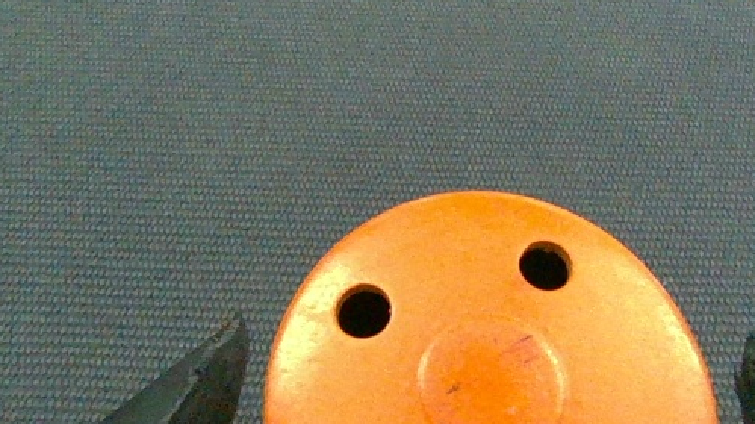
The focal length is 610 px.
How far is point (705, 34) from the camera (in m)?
0.192
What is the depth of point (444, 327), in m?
0.074
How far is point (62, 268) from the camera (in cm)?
14.8
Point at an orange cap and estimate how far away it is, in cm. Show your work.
Pixel: (490, 386)
Edge pixels: (268, 376), (708, 376)
Apparent span = 708 - 268 = 440 px
Real span ≈ 5.6 cm
Depth = focal length · real span / apparent span = 610 · 5.6 / 440 = 7.8 cm
